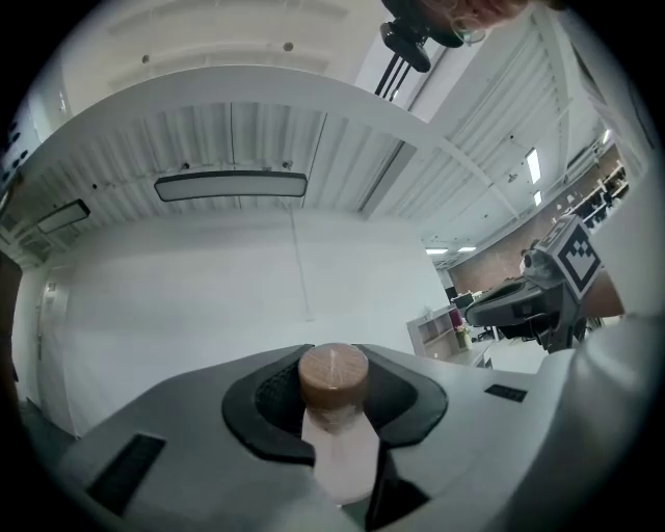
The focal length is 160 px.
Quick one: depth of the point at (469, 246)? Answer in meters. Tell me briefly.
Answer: The point at (469, 246) is at a depth of 4.62 metres.
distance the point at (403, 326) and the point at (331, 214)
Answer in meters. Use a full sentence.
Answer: The actual distance between the point at (403, 326) and the point at (331, 214) is close to 1.59 metres.
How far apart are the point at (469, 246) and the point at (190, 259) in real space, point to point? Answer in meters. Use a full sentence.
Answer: Measured point to point, the point at (469, 246) and the point at (190, 259) are 7.18 metres apart.
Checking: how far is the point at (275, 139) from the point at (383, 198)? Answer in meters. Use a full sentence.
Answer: The actual distance between the point at (275, 139) and the point at (383, 198) is close to 1.30 metres.
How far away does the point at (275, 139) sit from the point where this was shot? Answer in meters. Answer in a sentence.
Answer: The distance between the camera and the point at (275, 139) comes out to 1.05 metres.
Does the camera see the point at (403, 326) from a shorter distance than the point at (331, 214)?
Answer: Yes
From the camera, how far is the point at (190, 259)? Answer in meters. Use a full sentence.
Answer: From the look of it, the point at (190, 259) is 1.15 metres from the camera.
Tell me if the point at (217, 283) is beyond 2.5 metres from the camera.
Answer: No
